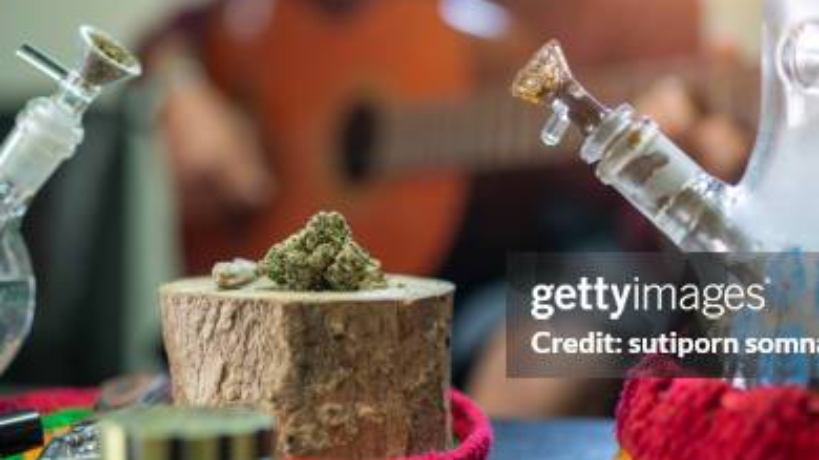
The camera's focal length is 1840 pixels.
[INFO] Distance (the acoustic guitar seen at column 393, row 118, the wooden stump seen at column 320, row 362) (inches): 44.7
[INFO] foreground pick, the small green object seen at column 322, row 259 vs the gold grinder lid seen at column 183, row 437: gold grinder lid
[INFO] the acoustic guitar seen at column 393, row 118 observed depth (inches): 72.1
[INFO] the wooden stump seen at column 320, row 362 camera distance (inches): 27.7
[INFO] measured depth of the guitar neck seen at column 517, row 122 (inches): 69.0
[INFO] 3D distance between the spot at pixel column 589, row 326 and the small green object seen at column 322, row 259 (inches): 4.3
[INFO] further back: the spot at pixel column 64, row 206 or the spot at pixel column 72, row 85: spot at pixel column 64, row 206
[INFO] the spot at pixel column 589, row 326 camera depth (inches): 28.6
